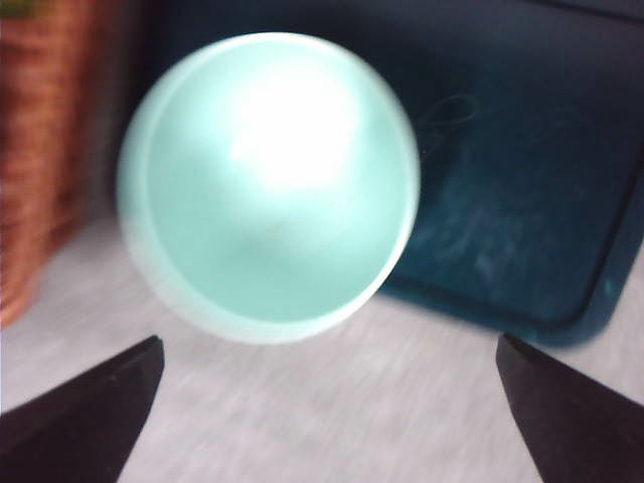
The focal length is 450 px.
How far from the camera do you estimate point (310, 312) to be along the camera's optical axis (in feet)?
0.646

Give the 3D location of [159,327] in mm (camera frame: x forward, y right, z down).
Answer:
(272, -102, 52)

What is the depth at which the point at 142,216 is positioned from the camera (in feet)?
0.630

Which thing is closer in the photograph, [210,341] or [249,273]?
[249,273]

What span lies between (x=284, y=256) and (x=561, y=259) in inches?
5.32

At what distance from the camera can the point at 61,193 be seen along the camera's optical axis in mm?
224

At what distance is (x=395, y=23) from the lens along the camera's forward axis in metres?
0.219

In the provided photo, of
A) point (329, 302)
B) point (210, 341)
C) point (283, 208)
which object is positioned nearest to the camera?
point (329, 302)

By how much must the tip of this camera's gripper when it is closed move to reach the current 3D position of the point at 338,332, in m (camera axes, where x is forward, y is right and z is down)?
(0.129, 0.004, 0.022)

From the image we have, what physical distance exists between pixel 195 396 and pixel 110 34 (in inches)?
8.19

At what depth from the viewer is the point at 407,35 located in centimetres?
21.8

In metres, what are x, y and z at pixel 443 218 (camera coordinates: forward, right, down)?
(0.228, 0.057, -0.011)

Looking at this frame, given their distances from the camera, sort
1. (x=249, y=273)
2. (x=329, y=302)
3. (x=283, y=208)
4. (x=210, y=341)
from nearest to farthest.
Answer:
1. (x=329, y=302)
2. (x=249, y=273)
3. (x=283, y=208)
4. (x=210, y=341)

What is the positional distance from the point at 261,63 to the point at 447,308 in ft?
0.484

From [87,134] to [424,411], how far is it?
9.27 inches

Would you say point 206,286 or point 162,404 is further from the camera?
point 162,404

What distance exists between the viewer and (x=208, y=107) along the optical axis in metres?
0.197

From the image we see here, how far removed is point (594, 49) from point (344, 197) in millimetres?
130

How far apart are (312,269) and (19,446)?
0.153 meters

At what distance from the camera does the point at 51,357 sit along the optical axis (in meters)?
0.290

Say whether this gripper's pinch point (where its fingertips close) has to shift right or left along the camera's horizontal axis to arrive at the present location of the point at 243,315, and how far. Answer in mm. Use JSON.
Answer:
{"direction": "left", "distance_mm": 40}

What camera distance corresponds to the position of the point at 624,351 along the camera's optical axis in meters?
0.224

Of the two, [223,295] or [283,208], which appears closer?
[223,295]

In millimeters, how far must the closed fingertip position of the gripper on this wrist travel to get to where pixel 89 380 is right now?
58

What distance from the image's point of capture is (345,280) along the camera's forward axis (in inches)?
7.93

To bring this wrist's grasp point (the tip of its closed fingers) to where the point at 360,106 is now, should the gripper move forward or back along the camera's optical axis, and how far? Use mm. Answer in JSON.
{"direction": "forward", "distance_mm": 67}

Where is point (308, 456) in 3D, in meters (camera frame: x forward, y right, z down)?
(0.267, -0.013, 0.127)
